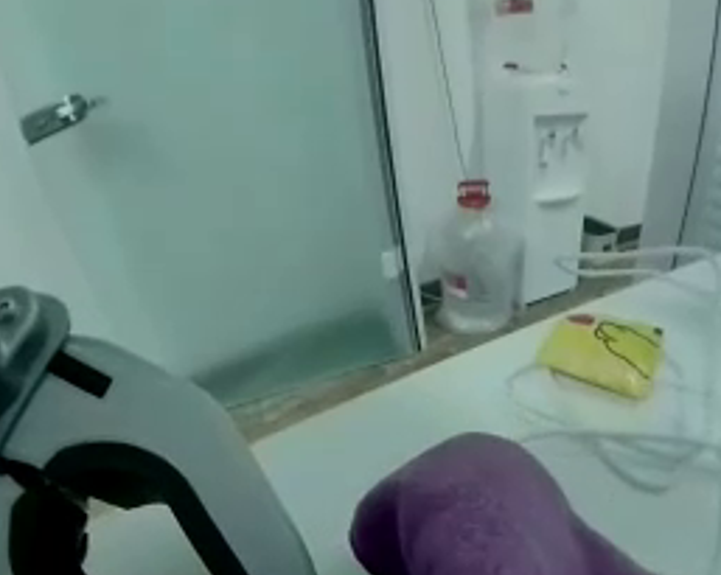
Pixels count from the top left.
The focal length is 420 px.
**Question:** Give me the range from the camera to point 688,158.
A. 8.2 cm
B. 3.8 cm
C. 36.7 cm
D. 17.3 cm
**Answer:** C.

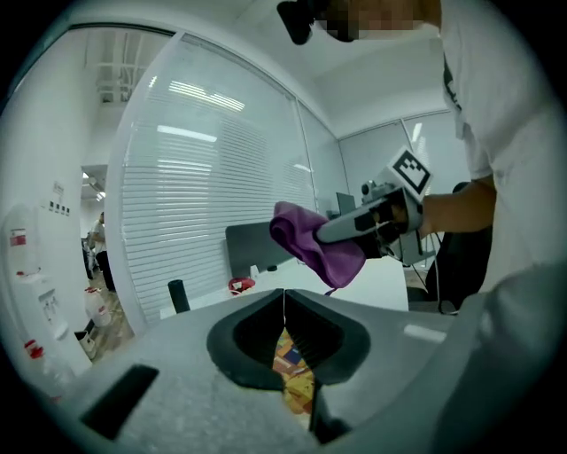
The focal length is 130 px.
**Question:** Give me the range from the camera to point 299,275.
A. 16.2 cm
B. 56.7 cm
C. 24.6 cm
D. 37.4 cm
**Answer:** B.

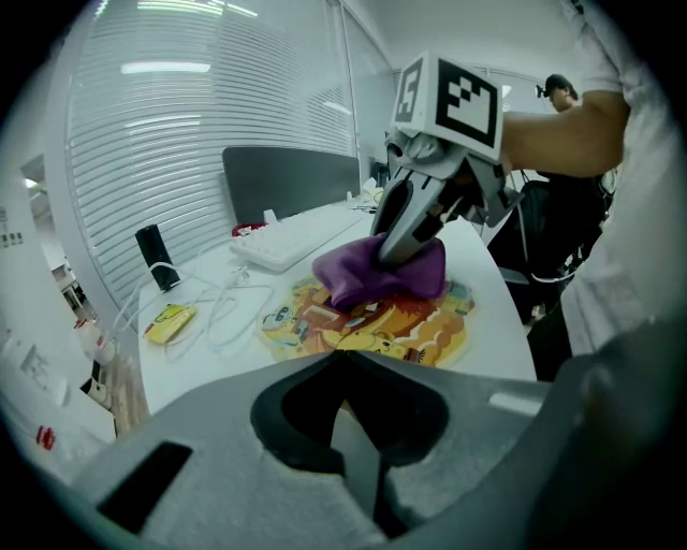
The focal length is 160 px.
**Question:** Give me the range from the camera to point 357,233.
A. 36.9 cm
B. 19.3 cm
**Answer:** A.

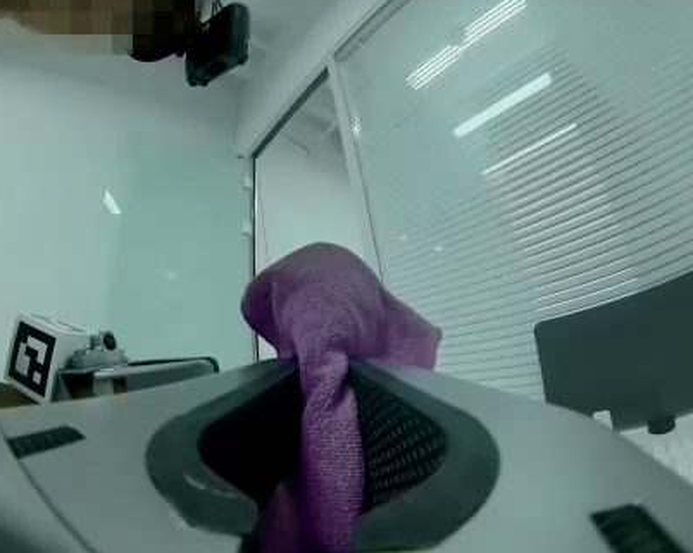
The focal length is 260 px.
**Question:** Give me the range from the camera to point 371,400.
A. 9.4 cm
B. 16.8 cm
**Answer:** A.

